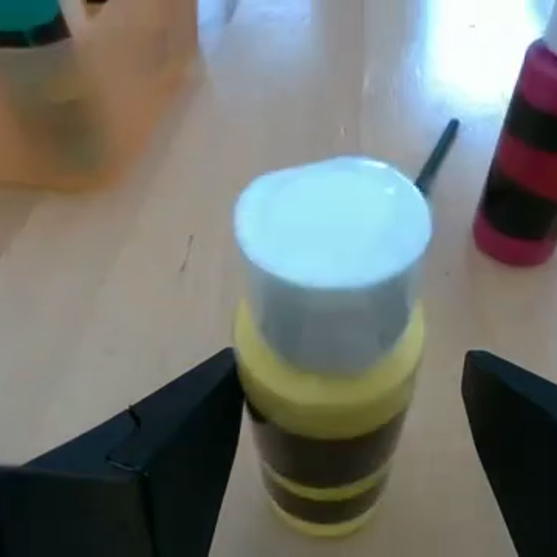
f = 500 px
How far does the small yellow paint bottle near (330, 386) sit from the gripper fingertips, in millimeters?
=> 33
